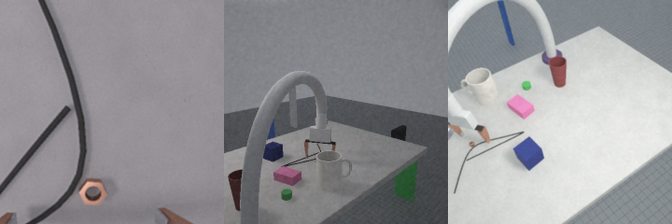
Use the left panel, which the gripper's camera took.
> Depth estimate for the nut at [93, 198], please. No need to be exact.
133 millimeters
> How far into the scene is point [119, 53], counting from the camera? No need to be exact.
139 millimeters
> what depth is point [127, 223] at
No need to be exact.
140 millimeters
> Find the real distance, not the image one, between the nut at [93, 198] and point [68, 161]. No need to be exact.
31 millimeters
